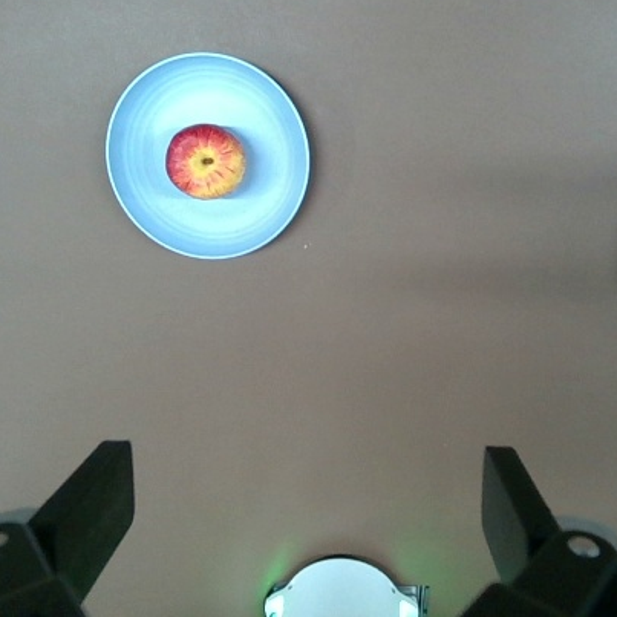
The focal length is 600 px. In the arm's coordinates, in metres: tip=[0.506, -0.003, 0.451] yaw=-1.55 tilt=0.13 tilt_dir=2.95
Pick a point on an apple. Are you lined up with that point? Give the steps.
Apple: pixel (207, 156)
Going straight down, the gripper lands at: (348, 219)
Error right in the image: about -0.124 m
Error up in the image: about 0.070 m
Image right, in the arm's axes = (cos(yaw), sin(yaw)) = (cos(-1.55), sin(-1.55)) = (0.021, -1.000)
Image up, in the arm's axes = (-sin(yaw), cos(yaw)) = (1.000, 0.021)
Move = error right * image right + error up * image up = -0.124 * (0.021, -1.000) + 0.070 * (1.000, 0.021) = (0.067, 0.125) m
Goal = tip + move = (0.506, -0.003) + (0.067, 0.125) = (0.573, 0.122) m
Length of the move = sqrt(0.067^2 + 0.125^2) = 0.142 m
Lined up (within 0.02 m)? 0.142 >= 0.02, so no
